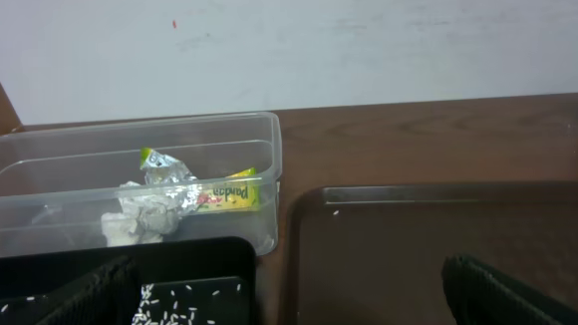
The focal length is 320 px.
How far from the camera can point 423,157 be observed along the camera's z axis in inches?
17.37

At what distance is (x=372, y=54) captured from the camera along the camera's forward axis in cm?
55.1

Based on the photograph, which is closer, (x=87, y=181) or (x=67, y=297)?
(x=67, y=297)

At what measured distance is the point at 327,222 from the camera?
34.5 centimetres

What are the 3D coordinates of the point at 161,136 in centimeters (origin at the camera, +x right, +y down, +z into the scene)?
(-14.5, -3.0, 36.9)

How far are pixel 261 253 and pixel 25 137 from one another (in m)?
0.299

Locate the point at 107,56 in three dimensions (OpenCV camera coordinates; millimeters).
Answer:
(-318, -185, 558)

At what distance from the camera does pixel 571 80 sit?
570mm

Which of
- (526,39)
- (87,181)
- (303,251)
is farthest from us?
(526,39)

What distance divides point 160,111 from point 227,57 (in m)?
0.170

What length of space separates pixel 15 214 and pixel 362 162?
37.3cm

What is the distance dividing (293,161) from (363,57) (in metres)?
0.238

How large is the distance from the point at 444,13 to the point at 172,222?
20.24 inches

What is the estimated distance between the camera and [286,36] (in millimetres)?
537

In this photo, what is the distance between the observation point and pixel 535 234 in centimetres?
31.3

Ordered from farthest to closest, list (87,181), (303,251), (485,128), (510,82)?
(510,82), (485,128), (87,181), (303,251)

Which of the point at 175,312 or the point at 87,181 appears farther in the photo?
the point at 87,181

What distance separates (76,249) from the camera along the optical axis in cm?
28.1

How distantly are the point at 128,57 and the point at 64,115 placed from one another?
0.188 m

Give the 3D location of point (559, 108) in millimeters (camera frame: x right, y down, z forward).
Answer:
(455, -92, 536)

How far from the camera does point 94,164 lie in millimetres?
381

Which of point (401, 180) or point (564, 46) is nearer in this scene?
point (401, 180)

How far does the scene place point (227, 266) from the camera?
289mm
